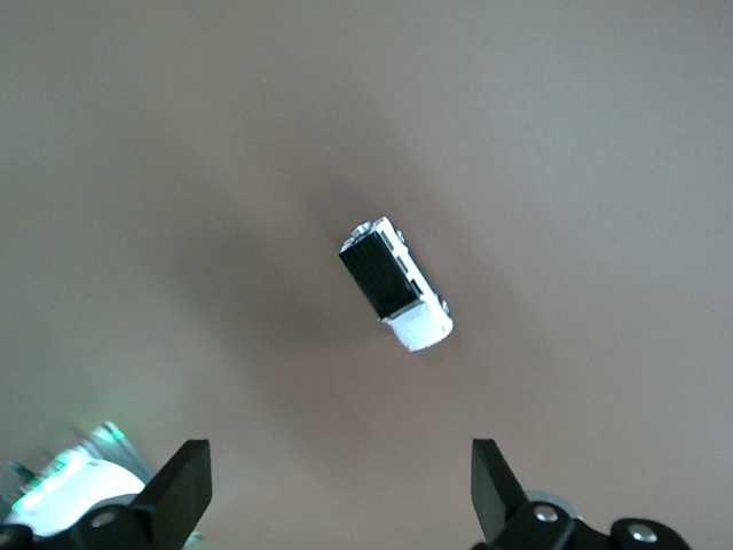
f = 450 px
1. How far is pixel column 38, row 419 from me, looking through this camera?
About 0.592 m.
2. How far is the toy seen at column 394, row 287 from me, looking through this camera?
About 0.385 m.
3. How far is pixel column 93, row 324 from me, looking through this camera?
About 0.531 m.
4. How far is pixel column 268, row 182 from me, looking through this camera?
About 0.438 m.
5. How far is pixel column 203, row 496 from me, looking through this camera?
About 0.143 m.
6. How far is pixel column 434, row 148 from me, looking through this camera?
About 0.396 m.
